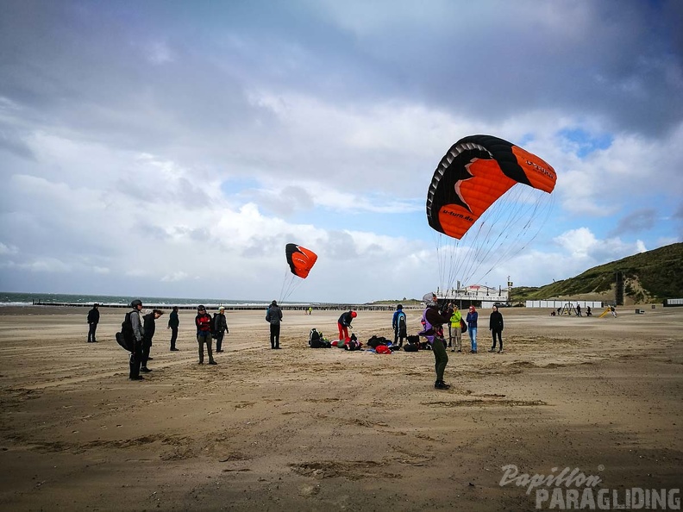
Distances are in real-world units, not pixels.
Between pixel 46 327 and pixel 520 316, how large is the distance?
42377 millimetres

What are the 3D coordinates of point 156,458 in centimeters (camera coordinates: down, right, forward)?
(244, -223, 481)

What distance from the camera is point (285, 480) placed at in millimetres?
4172

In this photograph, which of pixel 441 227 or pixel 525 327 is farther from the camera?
pixel 525 327

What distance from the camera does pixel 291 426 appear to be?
5910 millimetres

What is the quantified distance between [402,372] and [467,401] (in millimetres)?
3266

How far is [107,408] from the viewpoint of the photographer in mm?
6934

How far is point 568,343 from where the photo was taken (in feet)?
57.2

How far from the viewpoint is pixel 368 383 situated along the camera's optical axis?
905 centimetres

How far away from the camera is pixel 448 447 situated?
504 centimetres

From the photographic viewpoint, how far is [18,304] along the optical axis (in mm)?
67688

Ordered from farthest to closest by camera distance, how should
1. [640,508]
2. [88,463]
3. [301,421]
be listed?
[301,421], [88,463], [640,508]

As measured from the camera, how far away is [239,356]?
546 inches

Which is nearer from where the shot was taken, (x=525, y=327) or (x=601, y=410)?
(x=601, y=410)

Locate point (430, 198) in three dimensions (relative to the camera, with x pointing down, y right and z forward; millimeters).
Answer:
(-2185, 3401, 15172)

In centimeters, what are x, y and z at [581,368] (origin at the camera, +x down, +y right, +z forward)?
(302, 645, 1070)

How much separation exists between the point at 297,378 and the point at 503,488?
6242mm

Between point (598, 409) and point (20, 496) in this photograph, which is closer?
point (20, 496)

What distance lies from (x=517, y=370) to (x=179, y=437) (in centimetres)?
868

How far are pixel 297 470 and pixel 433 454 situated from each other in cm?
166

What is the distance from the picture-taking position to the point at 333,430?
5.70 metres

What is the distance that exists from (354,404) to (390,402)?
685mm

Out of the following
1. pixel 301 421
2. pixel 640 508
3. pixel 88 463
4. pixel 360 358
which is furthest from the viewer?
pixel 360 358
